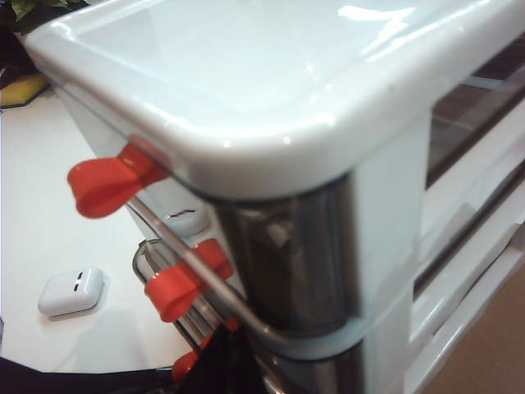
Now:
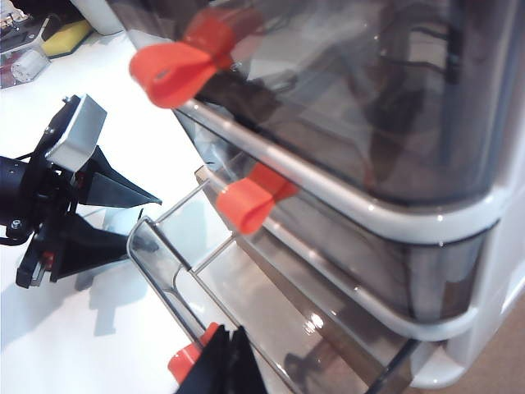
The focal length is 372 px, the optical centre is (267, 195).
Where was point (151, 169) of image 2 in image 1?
[98, 230]
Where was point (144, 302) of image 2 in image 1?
hidden
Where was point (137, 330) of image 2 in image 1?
out of view
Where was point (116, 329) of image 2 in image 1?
out of view
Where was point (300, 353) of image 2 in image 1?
out of view
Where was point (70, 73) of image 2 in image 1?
[21, 125]
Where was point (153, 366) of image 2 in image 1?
out of view
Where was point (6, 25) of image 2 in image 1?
out of view
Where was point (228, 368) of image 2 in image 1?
on the gripper
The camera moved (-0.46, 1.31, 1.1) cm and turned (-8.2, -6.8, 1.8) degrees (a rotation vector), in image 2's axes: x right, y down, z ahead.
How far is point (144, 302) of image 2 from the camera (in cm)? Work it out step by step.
Same point in image 1: hidden, so can't triangulate
Depth ≈ 32.5 cm
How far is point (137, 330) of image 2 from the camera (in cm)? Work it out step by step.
Same point in image 1: out of view, so can't triangulate
Depth ≈ 30.9 cm
